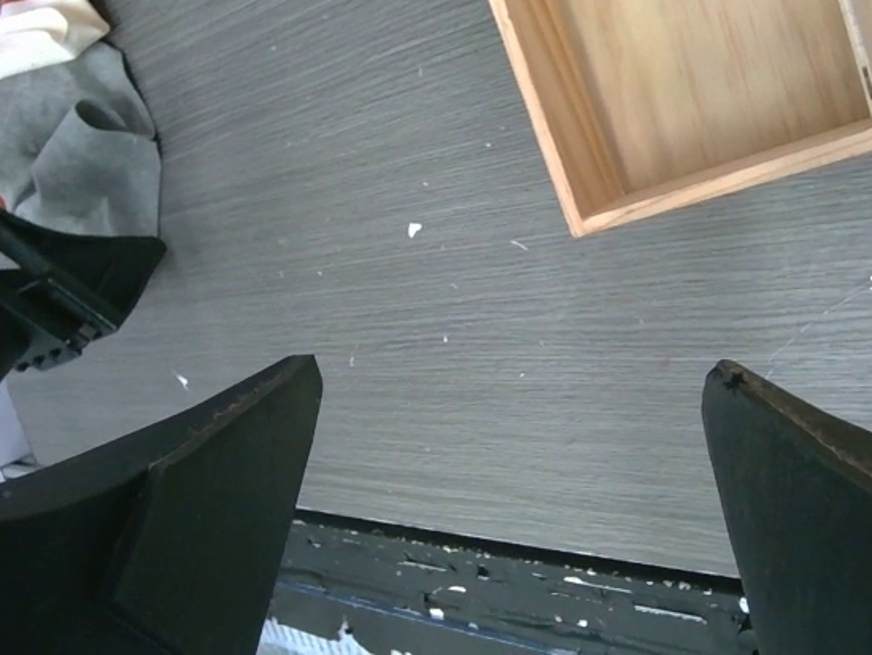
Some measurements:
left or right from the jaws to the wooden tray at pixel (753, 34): Right
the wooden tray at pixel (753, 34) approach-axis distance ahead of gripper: 6 inches
